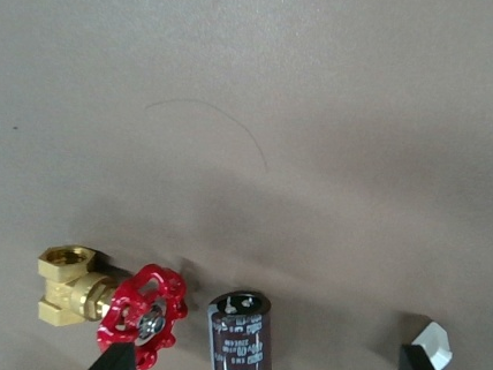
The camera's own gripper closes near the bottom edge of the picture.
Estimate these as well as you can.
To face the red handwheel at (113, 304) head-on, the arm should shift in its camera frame up.
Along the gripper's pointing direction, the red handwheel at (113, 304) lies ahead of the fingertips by 2.7 centimetres.
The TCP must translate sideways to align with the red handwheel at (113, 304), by 6.7 centimetres left.
